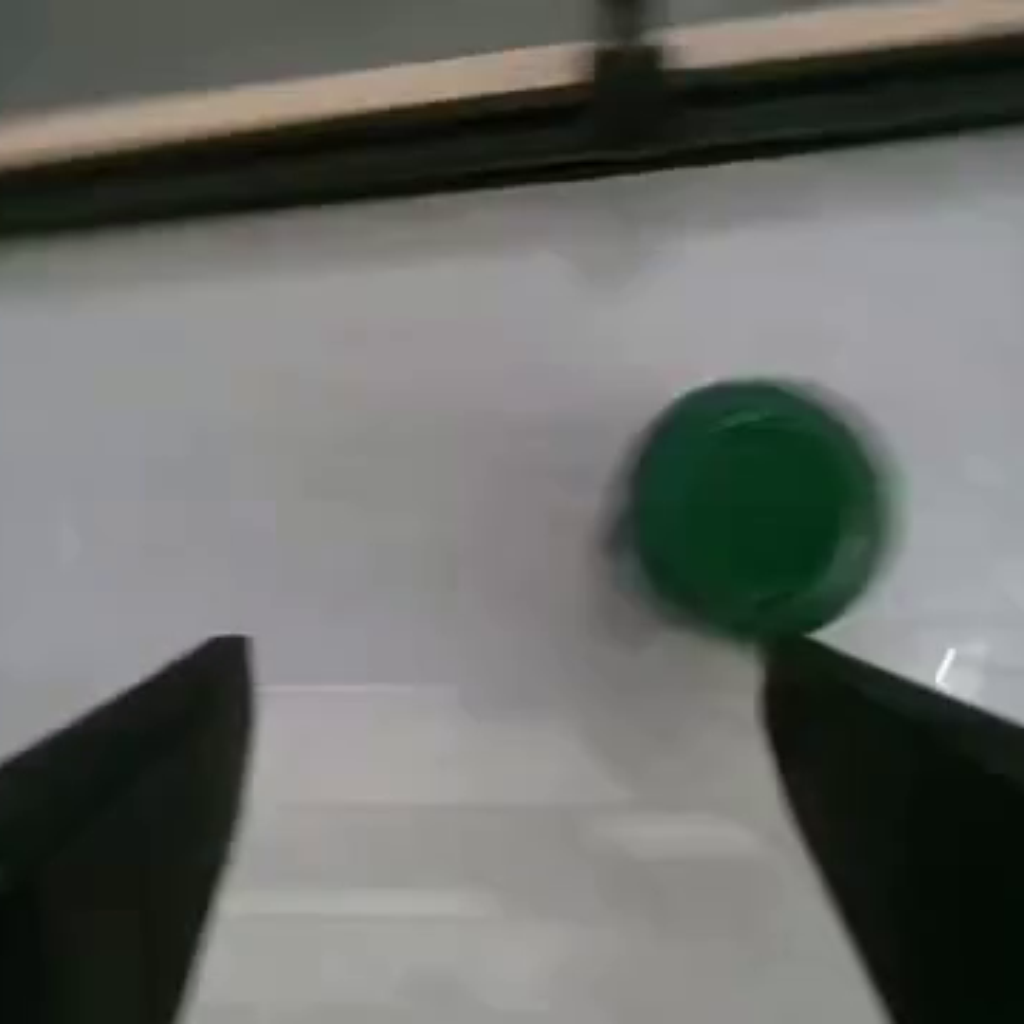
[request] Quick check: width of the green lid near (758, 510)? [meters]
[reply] 0.042 m
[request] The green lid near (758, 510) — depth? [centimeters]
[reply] 15.5 cm
